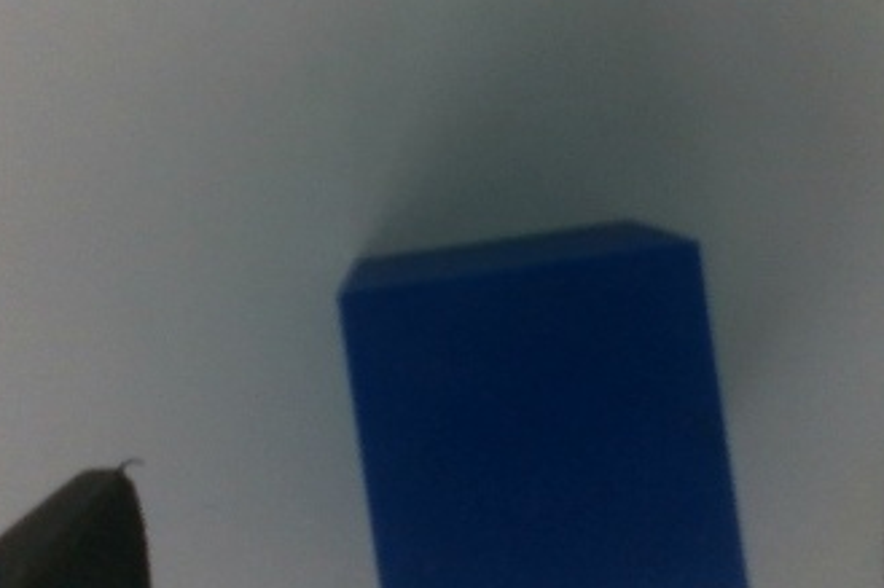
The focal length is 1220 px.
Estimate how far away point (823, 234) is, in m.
0.209
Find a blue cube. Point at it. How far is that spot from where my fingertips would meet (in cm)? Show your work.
Where the fingertips would meet: pixel (518, 551), depth: about 11.9 cm
Blue cube: pixel (541, 430), depth: about 15.6 cm
Forward = object depth - fingertip depth = 15.6 - 11.9 = 3.7 cm
Right of the fingertips: about 0.4 cm
Down from the fingertips: about -0.6 cm
Total distance = sqrt(forward^2 + right^2 + down^2) = sqrt(3.7^2 + 0.4^2 + (-0.6)^2) = 3.8 cm
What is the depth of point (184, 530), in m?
0.204
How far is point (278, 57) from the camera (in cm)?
20.0
